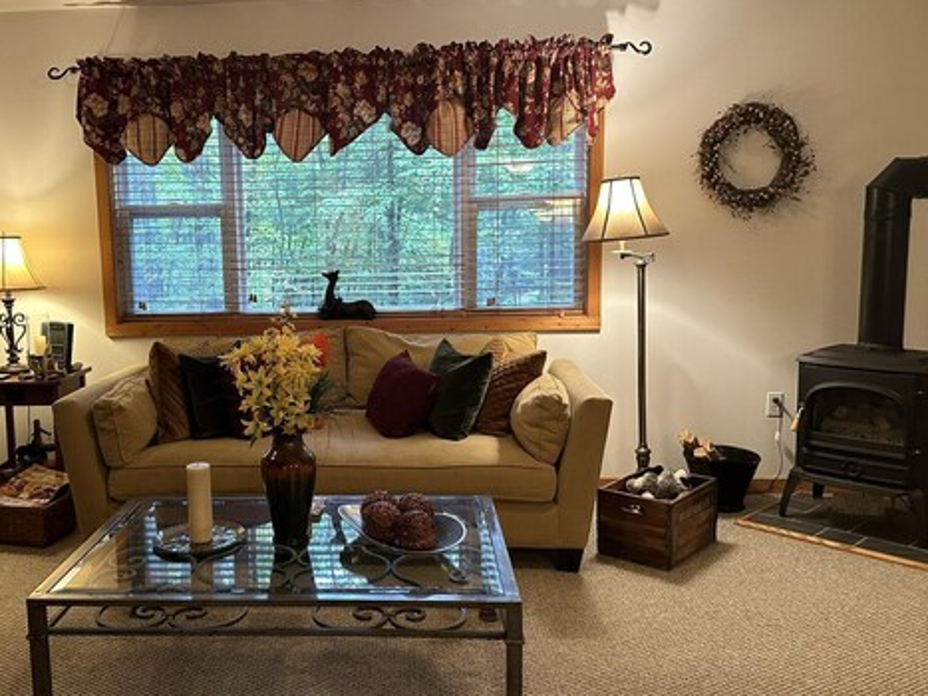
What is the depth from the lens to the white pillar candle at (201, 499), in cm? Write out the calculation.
Edges: (197, 461), (201, 547)
True size parallel to the image plane ≈ 24.7 cm
Apparent size = √((201 - 197)² + (547 - 461)²) = 86 px
Focal length ≈ 830 px
Distance = focal length × true size / apparent size = 830 × 24.7 / 86 = 238.4 cm
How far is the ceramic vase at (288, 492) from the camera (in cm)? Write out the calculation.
Edges: (288, 433), (288, 550)
True size parallel to the image plane ≈ 33.8 cm
Apparent size = 550 - 433 = 117 px
Distance = focal length × true size / apparent size = 830 × 33.8 / 117 = 239.8 cm
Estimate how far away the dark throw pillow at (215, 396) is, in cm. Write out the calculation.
Edges: (204, 356), (217, 438)
True size parallel to the image plane ≈ 34.8 cm
Apparent size = √((217 - 204)² + (438 - 356)²) = 83 px
Distance = focal length × true size / apparent size = 830 × 34.8 / 83 = 348.0 cm
